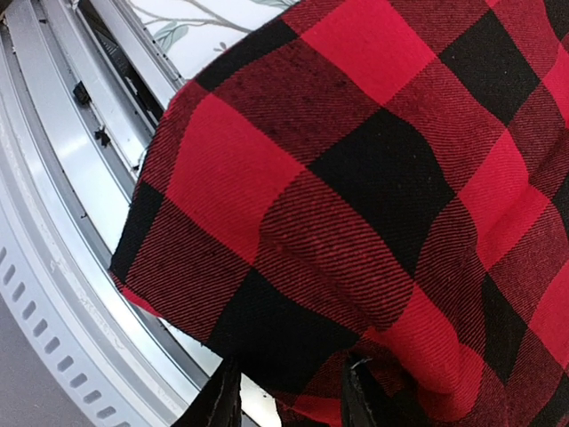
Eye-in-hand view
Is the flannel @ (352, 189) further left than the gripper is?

No.

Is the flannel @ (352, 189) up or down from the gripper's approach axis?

Up.

